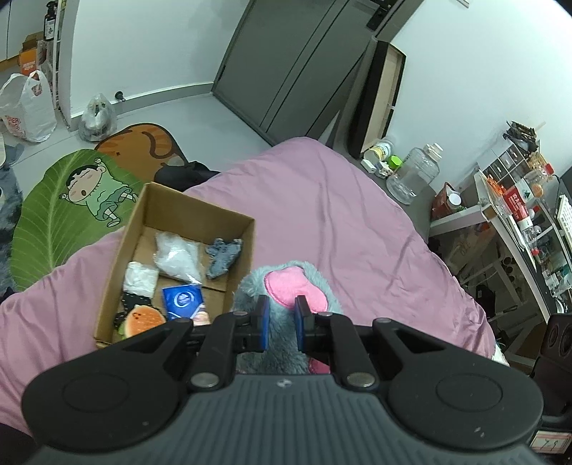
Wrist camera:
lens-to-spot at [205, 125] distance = 128.4 centimeters
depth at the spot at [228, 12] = 99.2 centimeters
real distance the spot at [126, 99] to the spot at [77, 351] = 123.5 centimeters
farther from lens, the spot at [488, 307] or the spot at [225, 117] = the spot at [225, 117]
